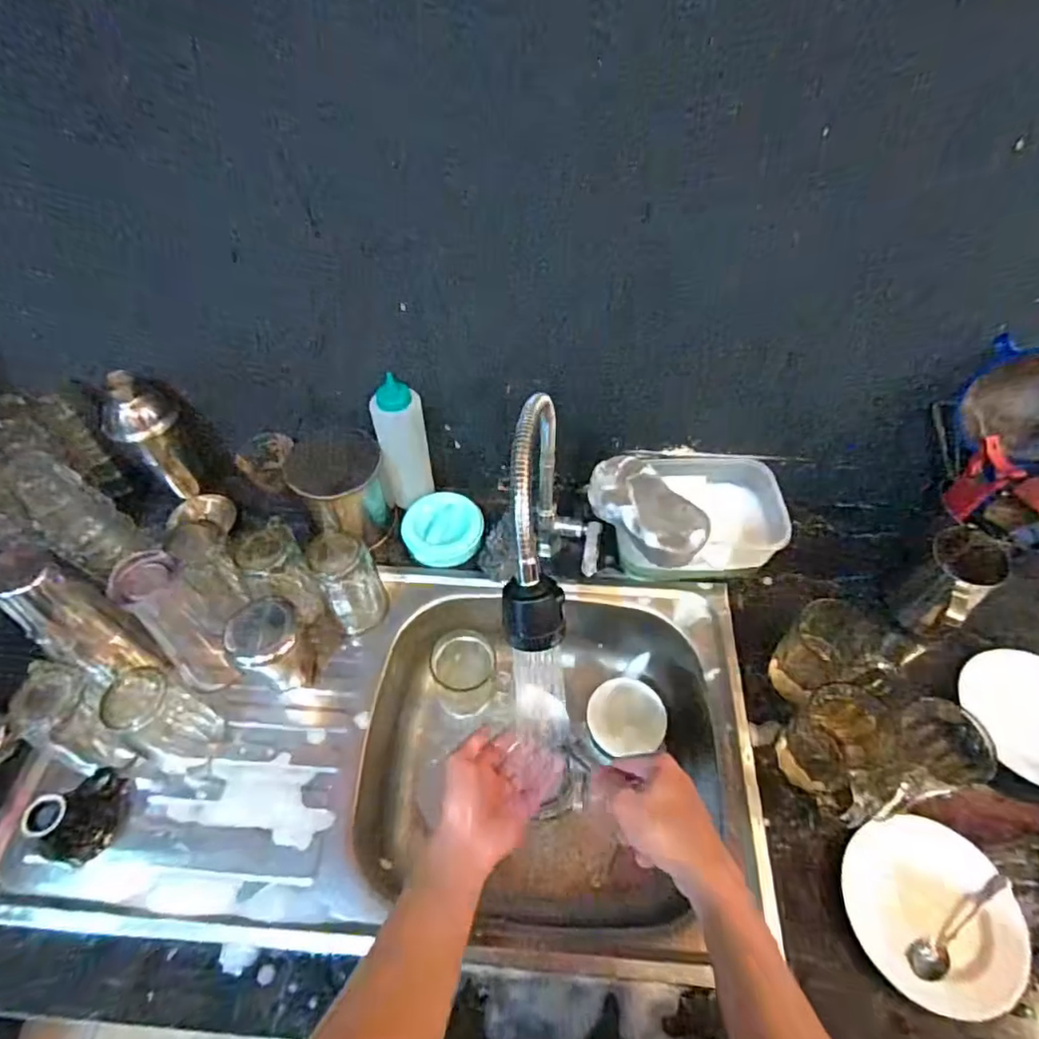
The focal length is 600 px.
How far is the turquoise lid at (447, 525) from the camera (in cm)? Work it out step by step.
Opposite edges: (400, 529), (484, 529)
Real size parallel to the image plane ≈ 11.1 cm
Size in the image = 484 − 400 = 84 px
Distance = focal length × real size / size in the image = 600 × 11.1 / 84 = 79.3 cm
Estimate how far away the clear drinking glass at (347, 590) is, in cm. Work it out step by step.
Opposite edges: (325, 530), (373, 628)
Real size parallel to the image plane ≈ 12.6 cm
Size in the image = √((373 − 325)² + (628 − 530)²) = 109 px
Distance = focal length × real size / size in the image = 600 × 12.6 / 109 = 69.4 cm
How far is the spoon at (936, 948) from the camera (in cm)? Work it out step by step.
Opposite edges: (997, 873), (921, 980)
Real size parallel to the image plane ≈ 11.3 cm
Size in the image = √((997 − 921)² + (980 − 873)²) = 131 px
Distance = focal length × real size / size in the image = 600 × 11.3 / 131 = 51.8 cm
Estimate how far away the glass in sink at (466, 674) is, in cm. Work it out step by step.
Opposite edges: (462, 630), (462, 717)
Real size parallel to the image plane ≈ 10.9 cm
Size in the image = 717 − 630 = 87 px
Distance = focal length × real size / size in the image = 600 × 10.9 / 87 = 75.2 cm
